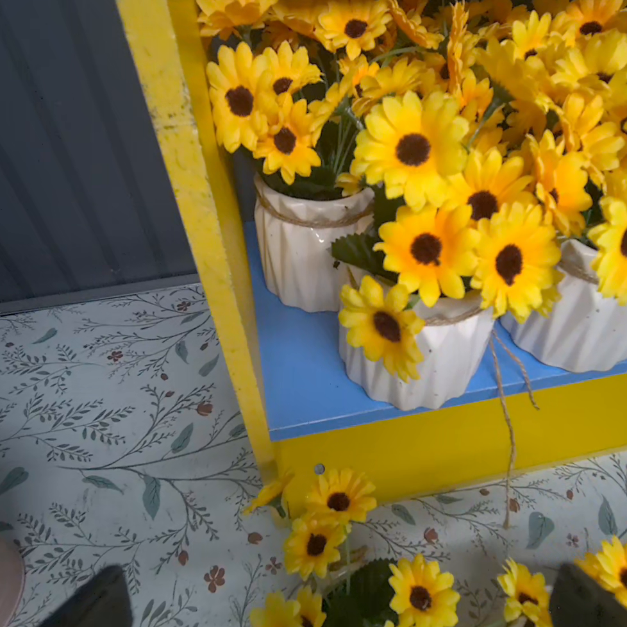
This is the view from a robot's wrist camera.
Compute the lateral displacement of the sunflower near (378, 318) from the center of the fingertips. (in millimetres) Close to 14 mm right.
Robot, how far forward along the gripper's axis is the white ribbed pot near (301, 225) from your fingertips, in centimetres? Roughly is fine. I'd say 20 cm.
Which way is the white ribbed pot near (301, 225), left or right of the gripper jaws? Left!
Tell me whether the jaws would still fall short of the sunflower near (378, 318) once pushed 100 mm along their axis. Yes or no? No.
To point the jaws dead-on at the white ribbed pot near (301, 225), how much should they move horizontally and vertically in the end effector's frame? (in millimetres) It's 22 mm left and 29 mm up in the gripper's frame.
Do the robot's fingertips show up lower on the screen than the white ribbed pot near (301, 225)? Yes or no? Yes.
